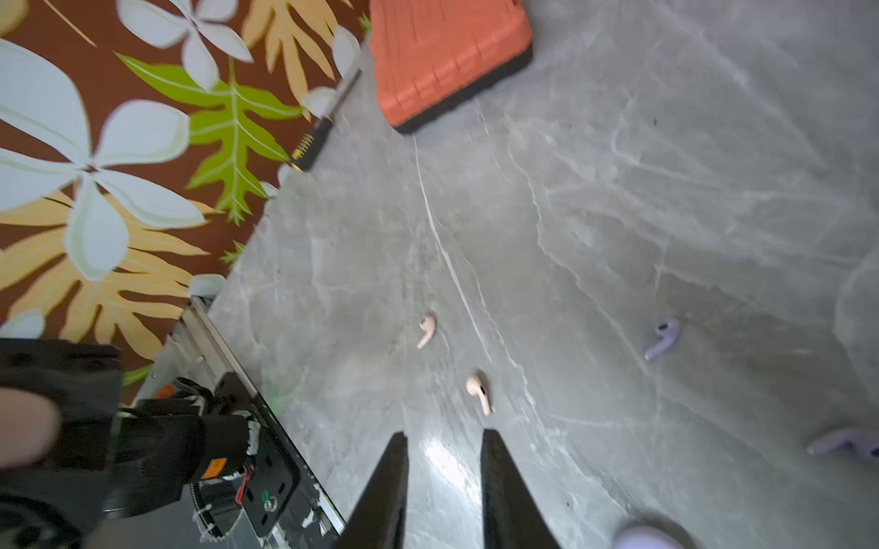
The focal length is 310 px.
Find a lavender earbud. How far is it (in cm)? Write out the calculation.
Pixel: (670, 328)
Endpoints: (653, 359), (674, 318)
Size in the image = √((674 − 653)² + (359 − 318)²) = 46 px
Actual size ≈ 3.1 cm
Distance from the camera = focal length × actual size ÷ size in the image = 310 × 3.1 ÷ 46 = 20.9 cm
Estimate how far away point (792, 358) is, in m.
0.196
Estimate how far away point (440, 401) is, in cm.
29.3
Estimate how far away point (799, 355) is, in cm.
19.5
